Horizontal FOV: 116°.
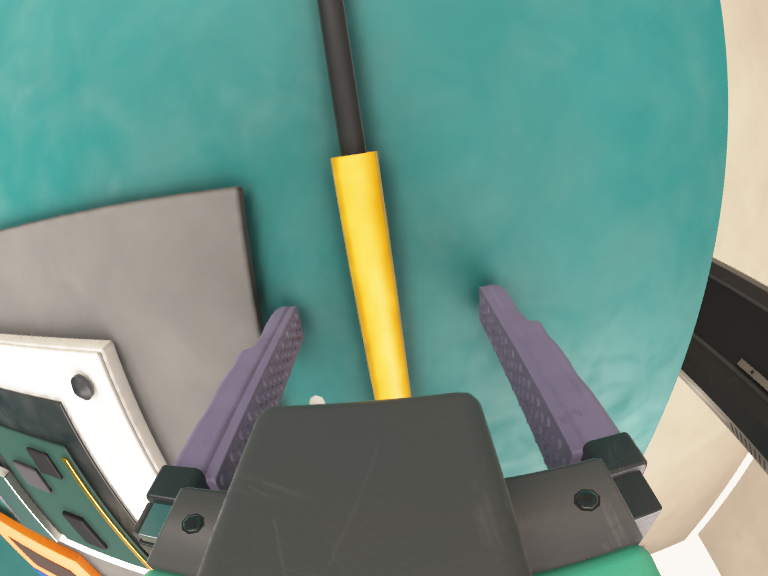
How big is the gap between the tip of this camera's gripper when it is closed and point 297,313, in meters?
0.041

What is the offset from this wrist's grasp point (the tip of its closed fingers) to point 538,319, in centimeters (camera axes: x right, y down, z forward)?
(7.3, 0.4, 0.6)

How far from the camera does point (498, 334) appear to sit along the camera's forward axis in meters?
0.135

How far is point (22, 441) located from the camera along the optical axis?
0.185m

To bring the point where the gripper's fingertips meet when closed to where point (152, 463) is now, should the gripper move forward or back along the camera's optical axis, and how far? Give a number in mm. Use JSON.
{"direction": "forward", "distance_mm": 20}

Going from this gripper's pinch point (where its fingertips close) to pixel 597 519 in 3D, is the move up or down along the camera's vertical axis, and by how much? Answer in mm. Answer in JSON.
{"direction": "down", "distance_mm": 25}

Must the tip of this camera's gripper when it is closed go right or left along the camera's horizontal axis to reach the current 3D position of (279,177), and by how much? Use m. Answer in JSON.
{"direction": "left", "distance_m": 0.046}

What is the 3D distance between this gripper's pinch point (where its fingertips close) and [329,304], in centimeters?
2.8

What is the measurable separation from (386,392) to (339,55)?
14.3 cm

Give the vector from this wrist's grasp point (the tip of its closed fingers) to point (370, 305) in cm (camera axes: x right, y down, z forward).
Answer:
(-0.8, -0.4, -1.6)

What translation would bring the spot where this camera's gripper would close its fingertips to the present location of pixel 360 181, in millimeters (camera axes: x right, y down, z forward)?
(-11, -50, -35)

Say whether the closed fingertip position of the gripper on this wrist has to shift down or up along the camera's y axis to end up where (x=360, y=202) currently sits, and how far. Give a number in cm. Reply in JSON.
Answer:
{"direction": "up", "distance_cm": 4.3}

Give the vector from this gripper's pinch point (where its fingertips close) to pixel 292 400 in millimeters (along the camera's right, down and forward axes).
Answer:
(-51, 49, 25)

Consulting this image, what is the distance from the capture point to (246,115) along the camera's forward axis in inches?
5.47

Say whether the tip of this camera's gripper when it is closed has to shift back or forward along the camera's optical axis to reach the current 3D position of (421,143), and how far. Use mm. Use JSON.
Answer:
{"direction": "back", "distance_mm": 24}

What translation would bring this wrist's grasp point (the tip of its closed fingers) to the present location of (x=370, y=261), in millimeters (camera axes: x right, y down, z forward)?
(-8, -21, -23)

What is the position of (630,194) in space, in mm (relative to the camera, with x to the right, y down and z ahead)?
(117, -45, 150)

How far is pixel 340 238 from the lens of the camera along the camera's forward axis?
16.0 cm
